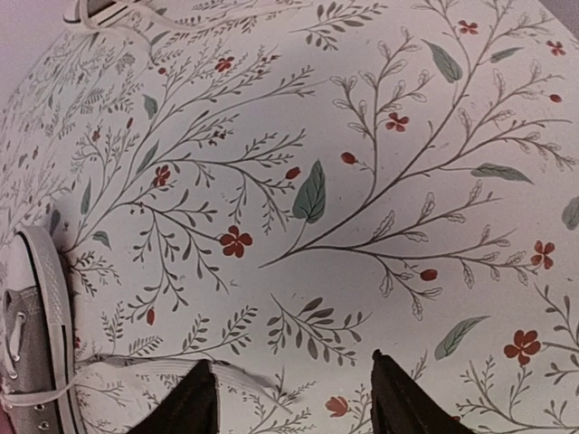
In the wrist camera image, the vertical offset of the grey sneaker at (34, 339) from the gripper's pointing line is 7.2 cm down.
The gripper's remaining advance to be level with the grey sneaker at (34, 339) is 5.0 cm.
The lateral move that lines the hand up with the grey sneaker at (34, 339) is 20.0 cm to the left.
